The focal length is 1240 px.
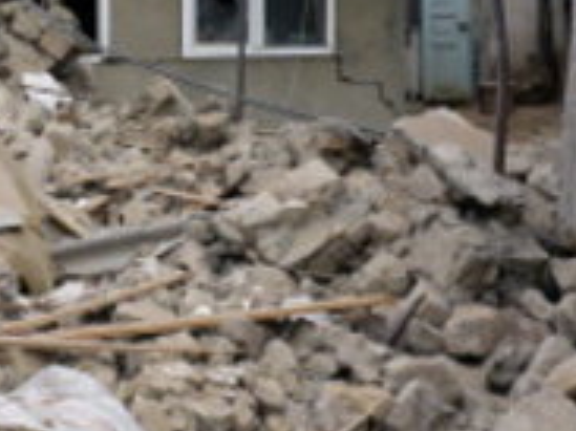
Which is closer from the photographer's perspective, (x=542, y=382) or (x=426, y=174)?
(x=542, y=382)

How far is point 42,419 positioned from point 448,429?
152 centimetres

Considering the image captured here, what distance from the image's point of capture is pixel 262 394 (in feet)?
16.5

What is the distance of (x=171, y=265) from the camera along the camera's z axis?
21.1ft

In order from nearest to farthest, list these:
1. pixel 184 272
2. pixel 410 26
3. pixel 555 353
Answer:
pixel 555 353, pixel 184 272, pixel 410 26

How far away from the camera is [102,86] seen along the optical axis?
36.1 ft

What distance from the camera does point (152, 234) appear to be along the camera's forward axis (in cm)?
687

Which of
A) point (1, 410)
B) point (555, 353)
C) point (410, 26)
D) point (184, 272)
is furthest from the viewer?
point (410, 26)

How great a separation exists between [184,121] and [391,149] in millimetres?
2052

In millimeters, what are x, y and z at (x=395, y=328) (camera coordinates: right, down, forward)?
(448, 494, 5742)

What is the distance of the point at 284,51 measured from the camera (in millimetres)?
11307

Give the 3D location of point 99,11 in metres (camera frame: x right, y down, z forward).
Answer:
(-1.69, -1.85, 11.09)

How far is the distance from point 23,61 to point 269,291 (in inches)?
204

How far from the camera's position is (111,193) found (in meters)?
7.88

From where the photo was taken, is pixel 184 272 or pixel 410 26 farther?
pixel 410 26

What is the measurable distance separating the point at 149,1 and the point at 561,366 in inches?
273

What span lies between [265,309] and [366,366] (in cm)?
59

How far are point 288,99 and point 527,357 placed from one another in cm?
626

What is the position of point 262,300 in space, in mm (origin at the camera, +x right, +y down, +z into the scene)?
(-127, 394, 5925)

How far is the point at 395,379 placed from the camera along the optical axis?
5188mm

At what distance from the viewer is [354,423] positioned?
4.87m

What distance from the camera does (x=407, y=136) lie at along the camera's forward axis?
7808 millimetres
